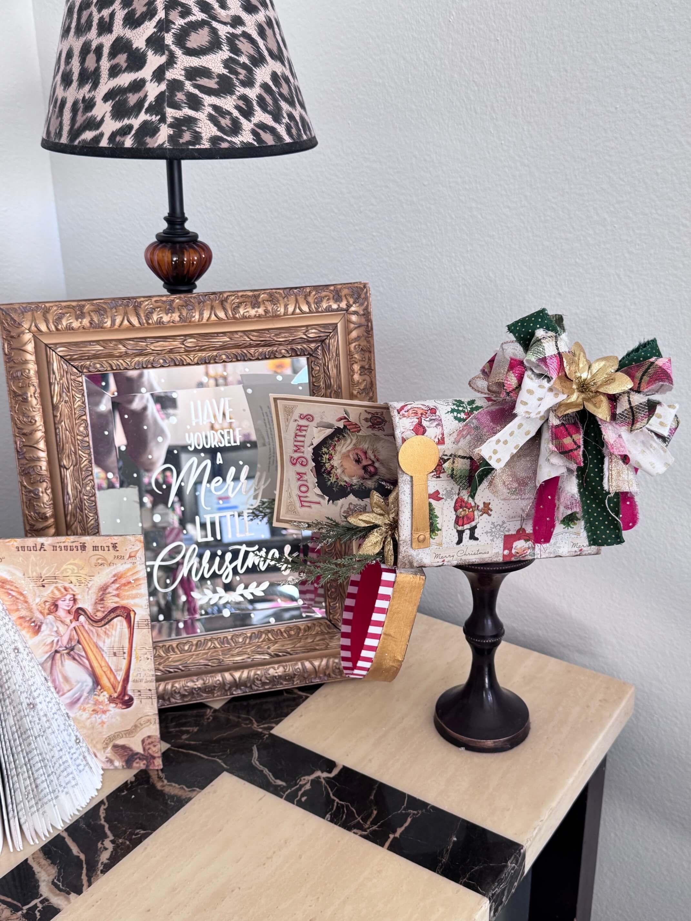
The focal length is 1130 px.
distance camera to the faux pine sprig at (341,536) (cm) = 92.7
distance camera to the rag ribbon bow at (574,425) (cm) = 83.8
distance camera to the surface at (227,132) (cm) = 83.8
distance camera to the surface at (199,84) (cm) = 82.9
